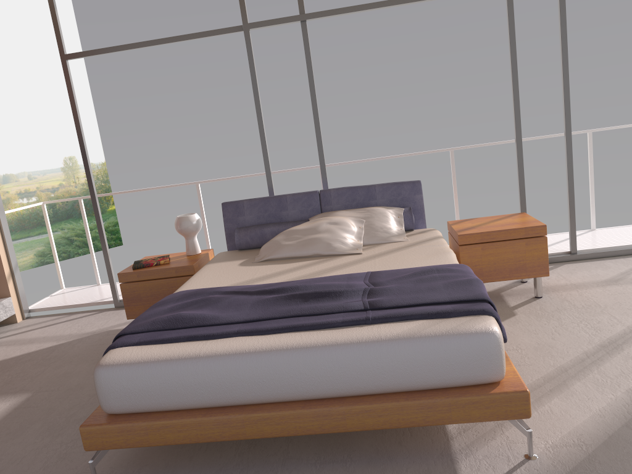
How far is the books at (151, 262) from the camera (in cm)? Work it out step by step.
Opposite edges: (132, 265), (170, 258)
True span ~ 31.4 cm
Apparent span = sqrt((170 - 132)**2 + (265 - 258)**2) = 39 px
Focal length ~ 550 px
Depth = focal length * true span / apparent span = 550 * 31.4 / 39 = 442.8 cm
